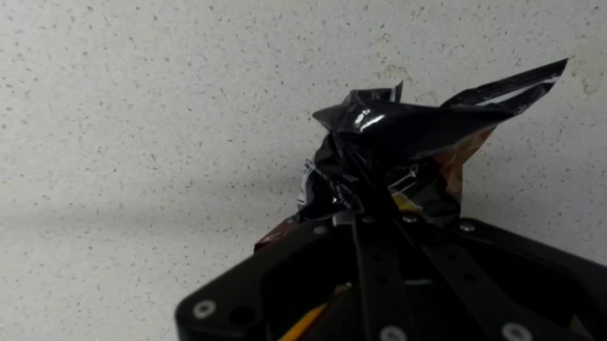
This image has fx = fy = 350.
1. What depth would a depth sensor at the camera report for the point at column 4, row 177 (centimeters)? A rough figure will do.
~25 cm.
2. What depth would a depth sensor at the camera report for the point at column 142, row 94 (centimeters)? A rough figure will do.
~24 cm.
3. What depth would a depth sensor at the camera report for the point at column 290, row 203 (centimeters)? A rough figure will do.
~27 cm.
